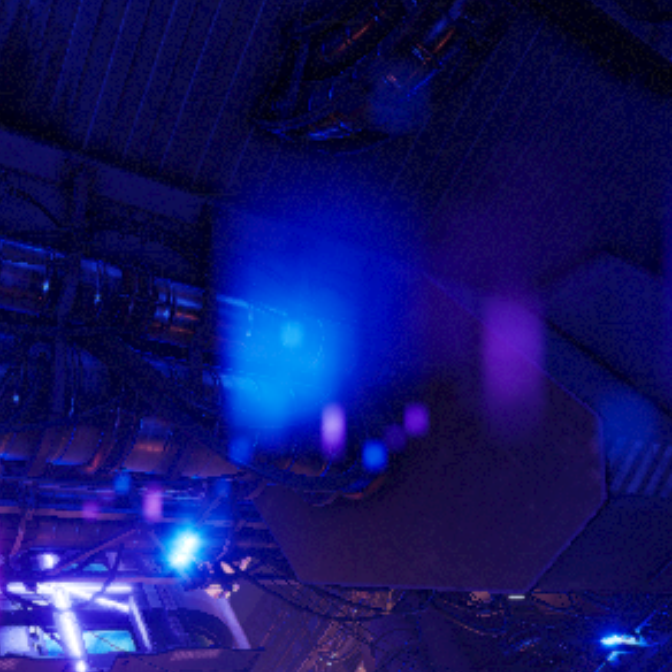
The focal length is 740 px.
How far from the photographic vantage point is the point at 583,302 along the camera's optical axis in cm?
1460

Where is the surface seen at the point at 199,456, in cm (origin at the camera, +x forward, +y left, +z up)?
(1021, 198, -175)

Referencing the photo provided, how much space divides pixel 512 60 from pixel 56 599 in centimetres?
1787

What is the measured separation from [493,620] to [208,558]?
37595 mm

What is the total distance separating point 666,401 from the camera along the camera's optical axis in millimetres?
12529

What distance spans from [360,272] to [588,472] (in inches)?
184

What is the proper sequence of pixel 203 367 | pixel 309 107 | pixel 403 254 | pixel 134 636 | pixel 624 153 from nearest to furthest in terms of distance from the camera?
pixel 309 107 → pixel 203 367 → pixel 403 254 → pixel 624 153 → pixel 134 636

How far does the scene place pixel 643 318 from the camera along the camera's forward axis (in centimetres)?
1399

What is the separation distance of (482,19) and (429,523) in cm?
682

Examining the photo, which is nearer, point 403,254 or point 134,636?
point 403,254

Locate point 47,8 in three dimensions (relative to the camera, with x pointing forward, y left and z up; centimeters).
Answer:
(865, 328, 358)

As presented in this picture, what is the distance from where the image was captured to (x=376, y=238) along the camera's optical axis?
12633mm

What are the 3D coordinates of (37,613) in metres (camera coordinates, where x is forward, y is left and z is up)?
(20.07, 8.97, -8.31)

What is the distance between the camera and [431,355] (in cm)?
1235

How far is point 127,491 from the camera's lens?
15.6 metres

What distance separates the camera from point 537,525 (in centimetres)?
1019

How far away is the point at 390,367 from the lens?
12.5 m

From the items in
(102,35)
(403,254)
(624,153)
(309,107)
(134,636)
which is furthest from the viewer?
(134,636)

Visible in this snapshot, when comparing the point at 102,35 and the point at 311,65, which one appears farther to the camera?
the point at 311,65

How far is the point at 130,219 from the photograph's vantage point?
991 centimetres

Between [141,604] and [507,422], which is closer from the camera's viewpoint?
[507,422]

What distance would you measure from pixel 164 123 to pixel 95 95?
96cm

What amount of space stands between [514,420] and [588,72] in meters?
5.74
